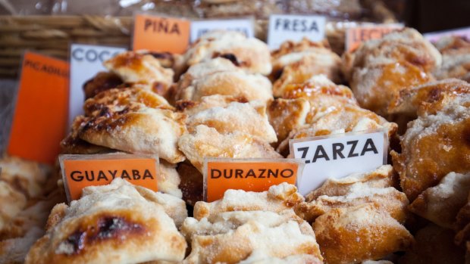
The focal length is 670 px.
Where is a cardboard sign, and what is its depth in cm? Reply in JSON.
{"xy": [40, 109], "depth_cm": 83.4}
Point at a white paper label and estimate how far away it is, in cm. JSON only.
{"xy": [338, 156], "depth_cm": 61.1}
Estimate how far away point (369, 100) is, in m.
0.704
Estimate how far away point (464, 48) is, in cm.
76.7
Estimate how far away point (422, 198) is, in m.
0.559
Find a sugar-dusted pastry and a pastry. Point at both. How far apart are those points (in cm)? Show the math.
Sugar-dusted pastry: at (133, 123), depth ≈ 59.6 cm
Pastry: at (222, 146), depth ≈ 59.7 cm
Gap in the image plane ≈ 8.2 cm
Depth gap = 59.7 − 59.6 = 0.1 cm
Distance = √(gap in the image plane² + depth gap²) = √(8.2² + 0.1²) = 8.2 cm
